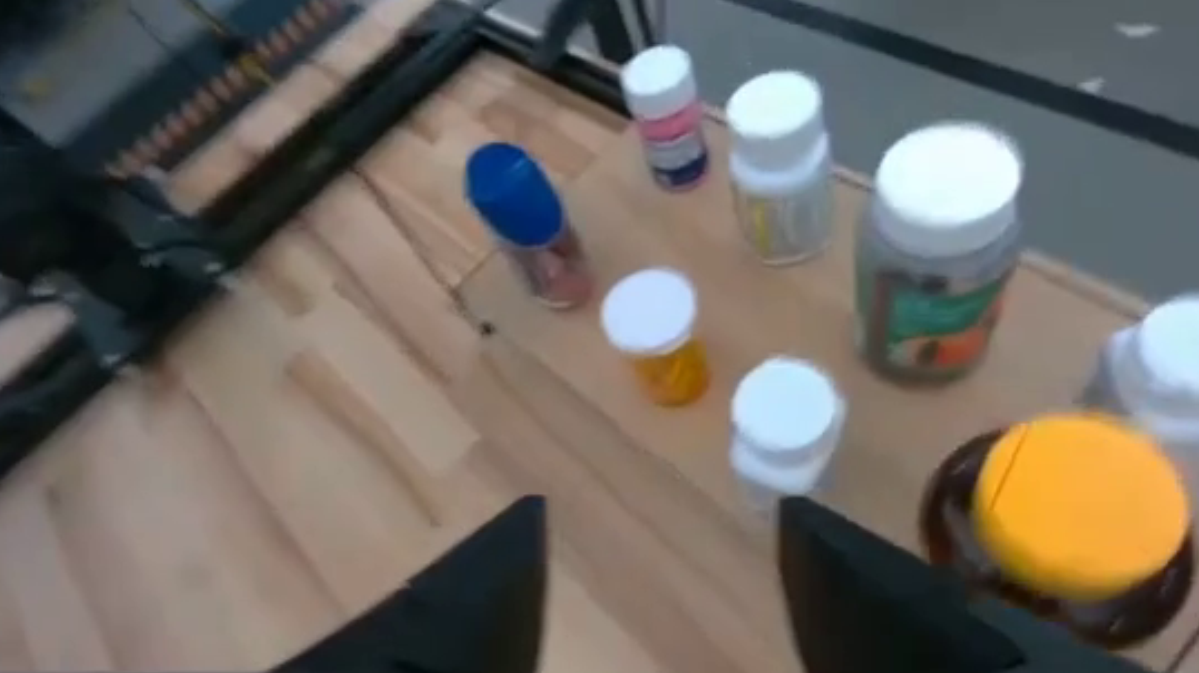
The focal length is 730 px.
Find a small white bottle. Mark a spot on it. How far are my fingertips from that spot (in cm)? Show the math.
Where the fingertips would meet: pixel (671, 522), depth ~ 10.9 cm
Small white bottle: pixel (790, 406), depth ~ 27.8 cm
Forward = object depth - fingertip depth = 27.8 - 10.9 = 16.9 cm
Right of the fingertips ~ 6.2 cm
Down from the fingertips ~ -1.6 cm
Total distance = sqrt(forward**2 + right**2 + down**2) = sqrt(16.9**2 + 6.2**2 + (-1.6)**2) = 18.1 cm
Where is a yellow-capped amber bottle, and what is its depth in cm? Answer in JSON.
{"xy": [1057, 498], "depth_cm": 18.6}
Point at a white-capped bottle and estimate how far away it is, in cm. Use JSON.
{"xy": [1191, 362], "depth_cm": 24.3}
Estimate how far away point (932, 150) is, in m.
0.274
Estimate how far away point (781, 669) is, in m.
0.355
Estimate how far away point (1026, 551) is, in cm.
18.4
